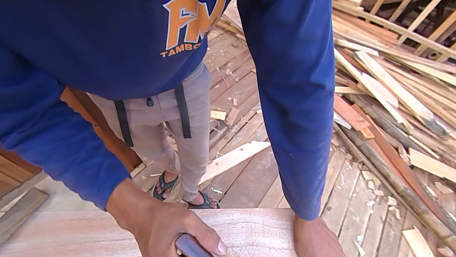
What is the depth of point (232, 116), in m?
1.497
